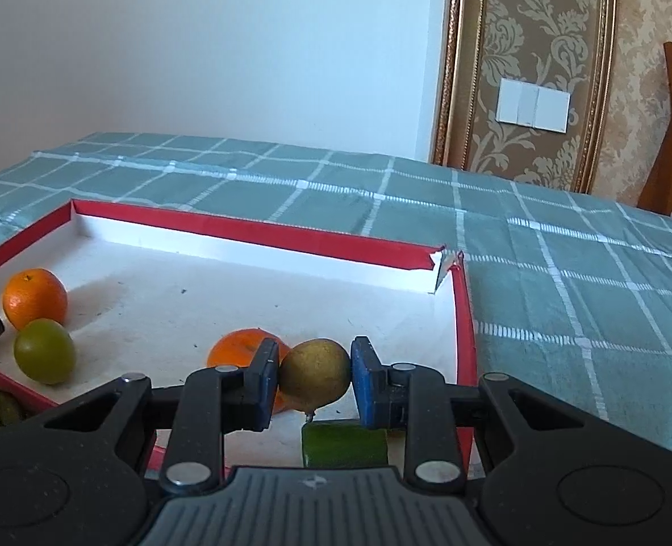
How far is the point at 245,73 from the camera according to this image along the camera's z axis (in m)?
0.780

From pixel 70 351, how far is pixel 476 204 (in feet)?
1.415

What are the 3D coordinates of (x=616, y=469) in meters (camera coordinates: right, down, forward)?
(0.045, 0.032, 0.052)

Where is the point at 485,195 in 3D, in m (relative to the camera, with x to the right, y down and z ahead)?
(0.189, -0.095, 0.507)

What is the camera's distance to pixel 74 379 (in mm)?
194

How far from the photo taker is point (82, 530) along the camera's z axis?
4.0 centimetres

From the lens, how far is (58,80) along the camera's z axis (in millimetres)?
737

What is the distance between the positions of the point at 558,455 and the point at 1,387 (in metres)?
0.218

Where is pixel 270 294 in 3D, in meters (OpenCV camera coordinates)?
(-0.043, 0.015, 0.282)

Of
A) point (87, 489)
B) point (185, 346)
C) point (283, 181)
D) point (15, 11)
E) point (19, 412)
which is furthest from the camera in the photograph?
point (15, 11)

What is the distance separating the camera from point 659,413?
0.202m

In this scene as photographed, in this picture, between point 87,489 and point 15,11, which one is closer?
point 87,489

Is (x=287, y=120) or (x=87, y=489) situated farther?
(x=287, y=120)

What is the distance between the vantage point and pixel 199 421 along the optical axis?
72 millimetres

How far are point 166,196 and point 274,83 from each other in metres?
0.481

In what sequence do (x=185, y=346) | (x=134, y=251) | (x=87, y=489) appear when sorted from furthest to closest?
1. (x=134, y=251)
2. (x=185, y=346)
3. (x=87, y=489)

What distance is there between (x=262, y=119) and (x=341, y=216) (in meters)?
0.511

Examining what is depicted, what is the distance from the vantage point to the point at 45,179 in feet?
1.498

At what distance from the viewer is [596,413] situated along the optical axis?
20.6 centimetres

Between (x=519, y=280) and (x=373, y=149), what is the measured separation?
24.12 inches

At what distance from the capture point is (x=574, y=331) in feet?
0.899

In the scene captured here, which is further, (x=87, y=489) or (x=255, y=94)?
(x=255, y=94)

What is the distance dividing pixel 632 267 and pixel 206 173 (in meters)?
0.503
